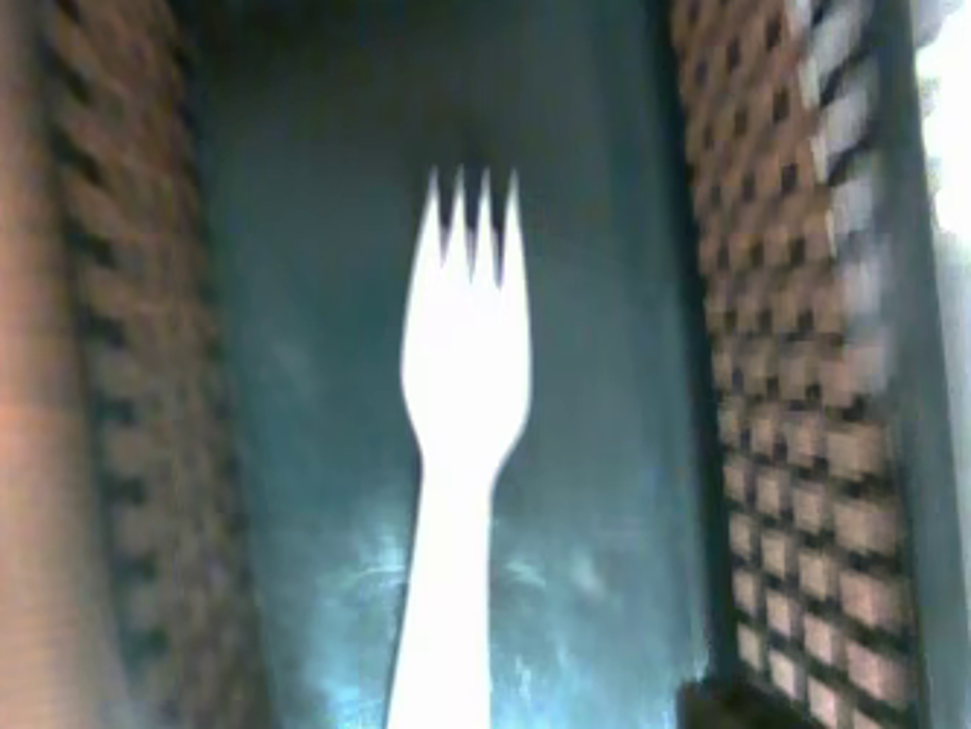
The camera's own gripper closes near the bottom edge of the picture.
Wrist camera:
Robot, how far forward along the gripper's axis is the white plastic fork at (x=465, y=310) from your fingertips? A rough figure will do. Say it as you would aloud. Twelve centimetres
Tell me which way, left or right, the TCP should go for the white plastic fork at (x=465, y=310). Right
